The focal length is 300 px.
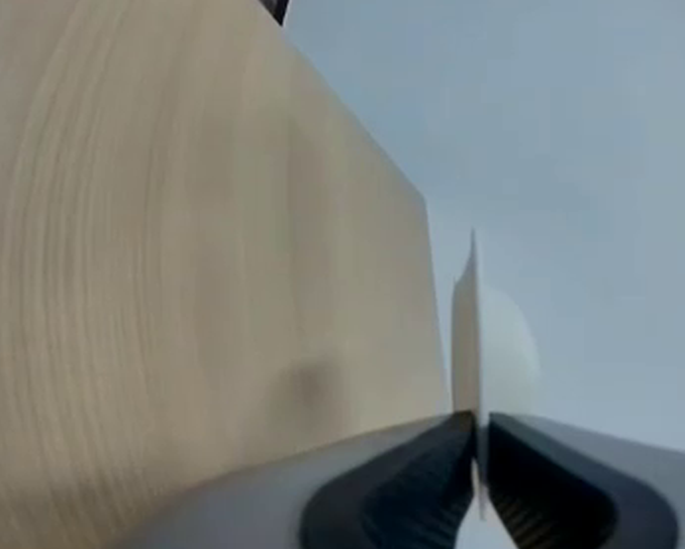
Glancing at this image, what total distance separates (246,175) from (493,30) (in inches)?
47.30

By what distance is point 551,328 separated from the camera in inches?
29.82

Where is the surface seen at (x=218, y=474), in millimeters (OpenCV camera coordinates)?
(-102, 145, 212)

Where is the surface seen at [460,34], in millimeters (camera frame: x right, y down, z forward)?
(378, -953, 923)

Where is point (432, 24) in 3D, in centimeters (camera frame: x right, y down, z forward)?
(27.8, -102.4, 97.7)

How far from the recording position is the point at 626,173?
25.16 inches

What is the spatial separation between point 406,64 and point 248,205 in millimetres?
1085

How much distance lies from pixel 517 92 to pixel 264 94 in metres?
0.953

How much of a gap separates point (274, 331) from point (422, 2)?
1444 millimetres

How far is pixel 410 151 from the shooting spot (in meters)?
0.990

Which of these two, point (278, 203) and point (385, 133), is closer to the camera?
point (278, 203)

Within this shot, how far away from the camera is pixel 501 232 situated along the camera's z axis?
83.9 centimetres

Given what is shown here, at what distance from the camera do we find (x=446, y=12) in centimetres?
95.2

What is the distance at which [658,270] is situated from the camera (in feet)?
1.918

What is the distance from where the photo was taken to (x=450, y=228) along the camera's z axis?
0.918 metres

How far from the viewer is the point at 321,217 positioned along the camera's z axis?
15.81 inches

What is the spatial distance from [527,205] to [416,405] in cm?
69.2

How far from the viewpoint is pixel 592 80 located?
2.254 ft

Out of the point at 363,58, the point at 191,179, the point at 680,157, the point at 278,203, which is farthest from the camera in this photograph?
the point at 363,58

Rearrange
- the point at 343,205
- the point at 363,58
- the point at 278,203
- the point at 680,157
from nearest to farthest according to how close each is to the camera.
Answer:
the point at 278,203, the point at 343,205, the point at 680,157, the point at 363,58

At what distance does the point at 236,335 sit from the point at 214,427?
0.240 feet

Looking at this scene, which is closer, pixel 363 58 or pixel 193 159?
pixel 193 159

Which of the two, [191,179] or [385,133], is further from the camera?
[385,133]
